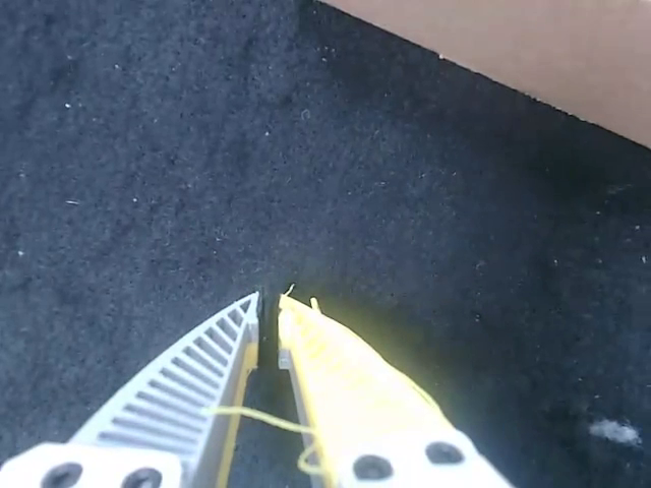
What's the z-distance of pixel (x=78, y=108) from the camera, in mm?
137

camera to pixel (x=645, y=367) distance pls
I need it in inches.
5.3

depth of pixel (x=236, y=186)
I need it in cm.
13.7

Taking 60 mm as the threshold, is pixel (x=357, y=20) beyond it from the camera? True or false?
true

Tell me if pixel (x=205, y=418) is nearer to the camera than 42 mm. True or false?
false

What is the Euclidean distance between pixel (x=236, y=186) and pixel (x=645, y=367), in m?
0.132

